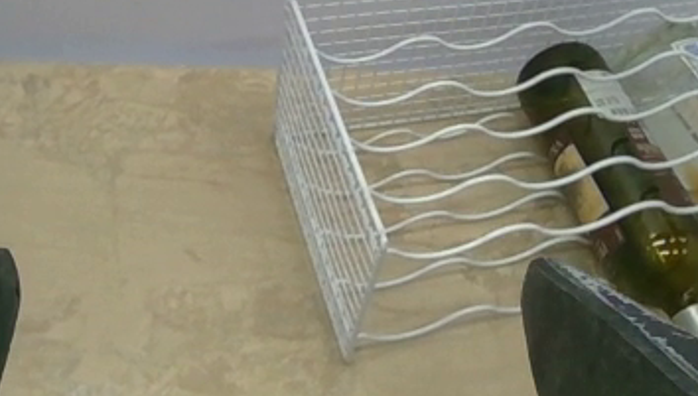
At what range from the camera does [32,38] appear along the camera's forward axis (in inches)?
26.97

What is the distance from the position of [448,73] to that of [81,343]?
33.6 cm

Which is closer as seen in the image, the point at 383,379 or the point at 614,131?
the point at 383,379

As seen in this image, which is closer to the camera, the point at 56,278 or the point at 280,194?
the point at 56,278

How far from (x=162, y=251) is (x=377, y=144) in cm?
19.3

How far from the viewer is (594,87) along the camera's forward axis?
63.8 centimetres

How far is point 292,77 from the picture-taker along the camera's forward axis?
1.895 feet

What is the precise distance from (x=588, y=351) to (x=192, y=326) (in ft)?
1.559

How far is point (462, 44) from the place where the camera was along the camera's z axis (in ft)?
2.053

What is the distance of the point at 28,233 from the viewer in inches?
23.31

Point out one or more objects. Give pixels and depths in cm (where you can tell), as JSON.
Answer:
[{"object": "rack", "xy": [332, 148], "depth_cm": 51.6}, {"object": "dark glass bottle", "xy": [608, 188]}]

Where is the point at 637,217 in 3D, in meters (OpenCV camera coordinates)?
(0.195, 0.013, 0.589)

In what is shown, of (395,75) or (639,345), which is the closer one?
(639,345)

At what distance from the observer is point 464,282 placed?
2.038ft

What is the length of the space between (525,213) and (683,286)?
0.130m

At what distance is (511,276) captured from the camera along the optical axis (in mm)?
630

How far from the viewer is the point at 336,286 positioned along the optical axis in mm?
566

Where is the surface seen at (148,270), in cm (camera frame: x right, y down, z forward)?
(-13.9, 5.0, 58.9)
